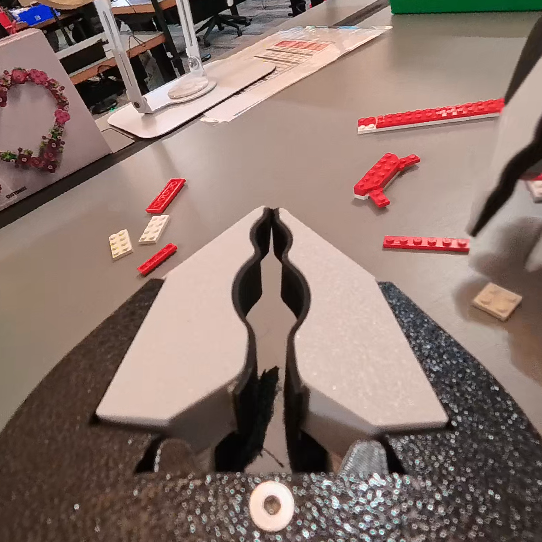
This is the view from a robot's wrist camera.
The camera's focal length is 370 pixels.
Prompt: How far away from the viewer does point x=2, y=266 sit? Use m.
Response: about 0.33 m

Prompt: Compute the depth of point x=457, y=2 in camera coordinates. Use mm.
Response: about 481 mm

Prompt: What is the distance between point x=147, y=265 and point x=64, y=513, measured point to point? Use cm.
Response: about 23 cm

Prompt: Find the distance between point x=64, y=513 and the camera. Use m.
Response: about 0.05 m

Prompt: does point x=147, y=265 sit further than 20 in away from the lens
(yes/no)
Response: no

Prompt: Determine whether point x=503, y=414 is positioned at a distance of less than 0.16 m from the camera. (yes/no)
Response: yes

